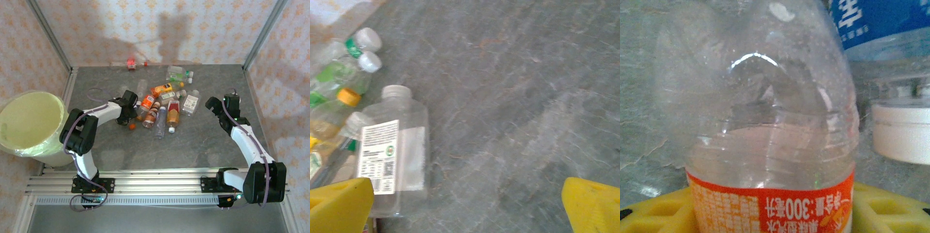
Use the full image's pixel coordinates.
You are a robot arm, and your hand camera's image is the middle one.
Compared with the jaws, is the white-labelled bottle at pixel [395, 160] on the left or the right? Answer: left
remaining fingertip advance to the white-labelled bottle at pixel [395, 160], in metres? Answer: 0.099
